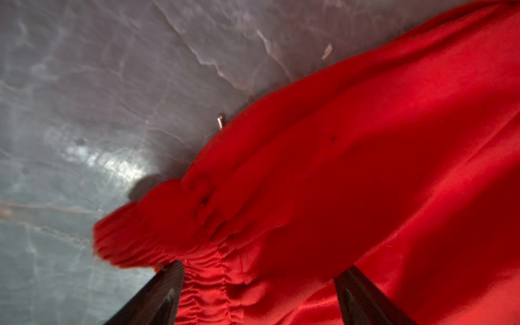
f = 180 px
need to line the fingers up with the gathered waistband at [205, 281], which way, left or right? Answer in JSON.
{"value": "left"}

